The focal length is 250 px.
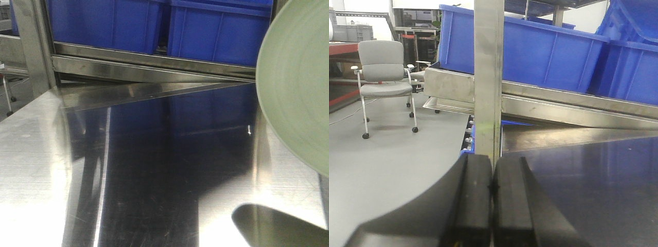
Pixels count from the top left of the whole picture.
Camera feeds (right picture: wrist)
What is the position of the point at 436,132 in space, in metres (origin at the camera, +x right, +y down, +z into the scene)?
(-0.514, 0.196, 2.553)

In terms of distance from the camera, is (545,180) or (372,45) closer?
(545,180)

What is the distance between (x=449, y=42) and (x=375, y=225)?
68.1 centimetres

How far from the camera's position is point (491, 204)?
86 mm

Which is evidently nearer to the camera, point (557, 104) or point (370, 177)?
point (557, 104)

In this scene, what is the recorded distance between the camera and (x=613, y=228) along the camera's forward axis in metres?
0.301

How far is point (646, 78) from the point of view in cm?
67.2

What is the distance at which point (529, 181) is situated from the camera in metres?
0.094

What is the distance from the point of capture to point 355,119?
2895 millimetres

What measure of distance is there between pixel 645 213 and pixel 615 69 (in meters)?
0.454

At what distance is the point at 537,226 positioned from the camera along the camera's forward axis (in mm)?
70

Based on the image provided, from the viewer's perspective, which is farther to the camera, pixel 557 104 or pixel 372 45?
pixel 372 45

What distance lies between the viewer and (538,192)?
0.088 metres

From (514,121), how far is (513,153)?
0.553 feet

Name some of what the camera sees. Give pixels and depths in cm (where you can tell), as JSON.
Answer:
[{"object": "grey chair", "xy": [383, 77]}, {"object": "steel rack post", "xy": [489, 77], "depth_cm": 55.9}]

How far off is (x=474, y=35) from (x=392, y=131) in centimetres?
225.9

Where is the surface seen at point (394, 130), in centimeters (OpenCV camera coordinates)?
(-95.6, 18.3, 260.0)

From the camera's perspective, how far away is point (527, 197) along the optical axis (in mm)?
84
